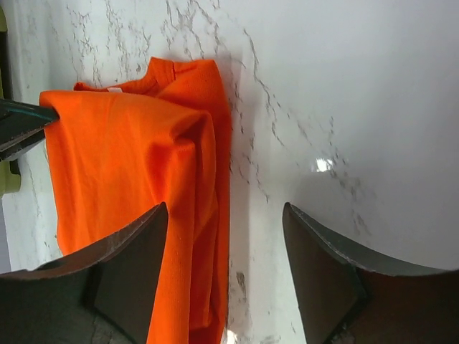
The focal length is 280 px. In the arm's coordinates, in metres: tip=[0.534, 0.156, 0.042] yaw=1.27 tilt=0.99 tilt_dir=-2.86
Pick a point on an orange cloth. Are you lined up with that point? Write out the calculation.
Orange cloth: pixel (130, 150)
Spot straight below the gripper: (252, 203)
Error right in the picture ≈ -0.086 m
Error up in the picture ≈ 0.032 m
Picture right, in the arm's axes = (cos(yaw), sin(yaw)) = (cos(1.27), sin(1.27)) = (0.296, 0.955)
Picture up, in the arm's axes = (-sin(yaw), cos(yaw)) = (-0.955, 0.296)
Move = error right × picture right + error up × picture up = -0.086 × (0.296, 0.955) + 0.032 × (-0.955, 0.296) = (-0.056, -0.073) m
New position = tip + move = (0.534, 0.156) + (-0.056, -0.073) = (0.478, 0.083) m
Length of the move = √((-0.056)² + (-0.073)²) = 0.092 m
Lined up (within 0.02 m)? 0.092 ≥ 0.02, so no
